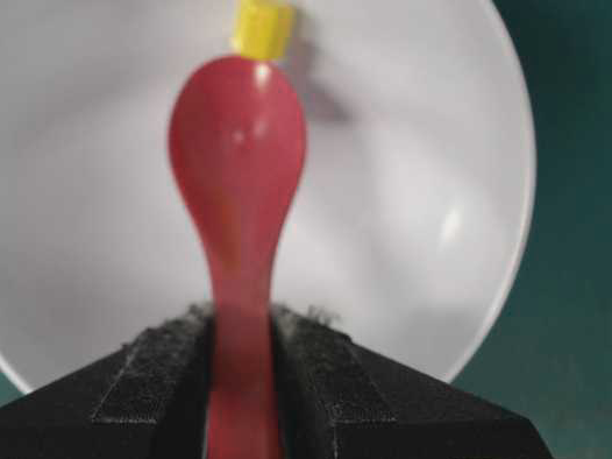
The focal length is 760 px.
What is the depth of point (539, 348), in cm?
25.1
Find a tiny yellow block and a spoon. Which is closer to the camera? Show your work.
Tiny yellow block: at (262, 29), depth ≈ 20.2 cm
Spoon: at (239, 209), depth ≈ 17.2 cm
Comparison: 17.2 < 20.2
Closer to the camera: spoon
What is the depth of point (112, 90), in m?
0.236
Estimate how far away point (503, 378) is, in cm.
25.4
